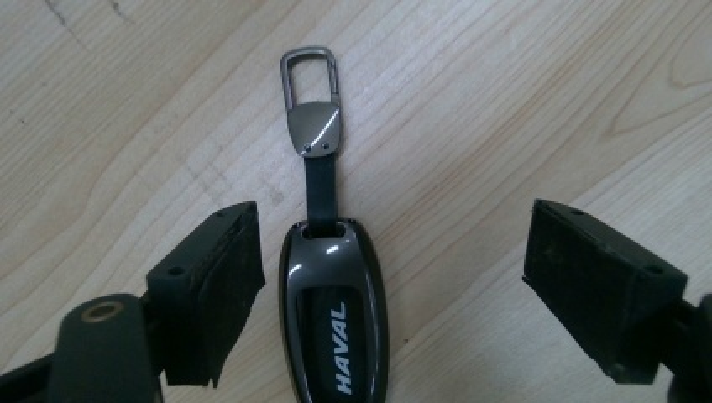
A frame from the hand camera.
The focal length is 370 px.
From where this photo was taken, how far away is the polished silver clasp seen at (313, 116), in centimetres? 13.8 centimetres
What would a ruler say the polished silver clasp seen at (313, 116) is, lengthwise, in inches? 1.7 inches
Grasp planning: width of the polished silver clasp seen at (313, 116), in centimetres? 2.0 centimetres
